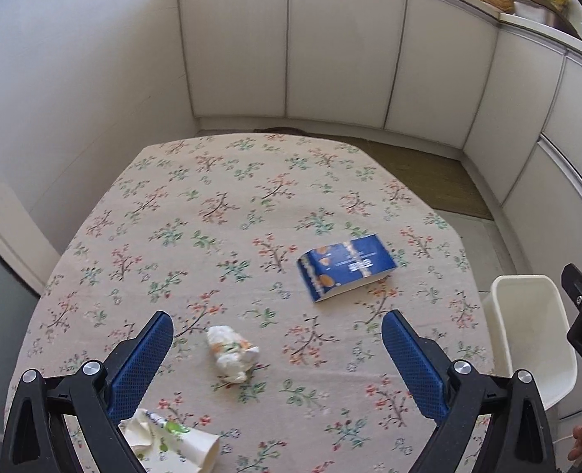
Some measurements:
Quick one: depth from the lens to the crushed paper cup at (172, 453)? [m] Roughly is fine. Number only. 0.13
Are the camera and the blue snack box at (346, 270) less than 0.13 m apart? No.
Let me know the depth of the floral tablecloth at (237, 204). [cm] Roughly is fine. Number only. 35
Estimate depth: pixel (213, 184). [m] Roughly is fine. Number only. 0.38
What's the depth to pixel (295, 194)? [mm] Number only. 372
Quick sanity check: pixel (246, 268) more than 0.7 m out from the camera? No.
